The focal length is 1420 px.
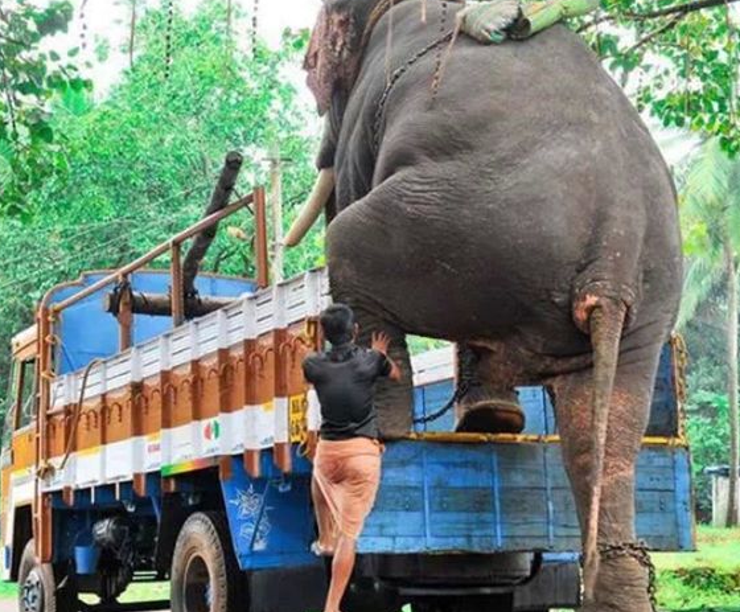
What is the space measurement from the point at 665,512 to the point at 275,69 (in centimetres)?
1501

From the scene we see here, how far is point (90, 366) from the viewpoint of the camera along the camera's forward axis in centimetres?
1028

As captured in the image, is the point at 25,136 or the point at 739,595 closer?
the point at 25,136

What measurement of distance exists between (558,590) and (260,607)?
1.65 meters

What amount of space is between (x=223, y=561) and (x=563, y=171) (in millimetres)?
3119

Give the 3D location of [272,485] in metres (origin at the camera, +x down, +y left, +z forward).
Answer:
(0.96, 0.52, 7.62)

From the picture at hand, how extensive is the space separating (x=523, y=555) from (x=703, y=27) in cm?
555

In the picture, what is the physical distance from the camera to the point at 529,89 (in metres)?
6.33

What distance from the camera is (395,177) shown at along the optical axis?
6.40 m

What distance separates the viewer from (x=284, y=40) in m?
11.8

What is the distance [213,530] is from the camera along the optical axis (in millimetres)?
8028

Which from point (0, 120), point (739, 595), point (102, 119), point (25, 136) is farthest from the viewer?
point (102, 119)

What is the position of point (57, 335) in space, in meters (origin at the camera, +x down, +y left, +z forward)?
(0.24, 2.56, 11.68)

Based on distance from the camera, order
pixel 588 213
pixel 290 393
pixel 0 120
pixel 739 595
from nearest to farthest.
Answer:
pixel 588 213
pixel 290 393
pixel 0 120
pixel 739 595

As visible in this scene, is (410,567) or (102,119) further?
(102,119)

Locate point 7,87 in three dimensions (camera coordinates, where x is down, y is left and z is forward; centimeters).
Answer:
(-130, 216, 849)

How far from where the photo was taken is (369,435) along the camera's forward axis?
6362 millimetres

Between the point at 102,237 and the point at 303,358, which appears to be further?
the point at 102,237

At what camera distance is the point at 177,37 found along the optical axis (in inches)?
784

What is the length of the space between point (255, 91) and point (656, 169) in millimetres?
15419

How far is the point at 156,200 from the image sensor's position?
76.4 feet

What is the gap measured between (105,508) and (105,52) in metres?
9.73

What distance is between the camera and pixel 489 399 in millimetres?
7079
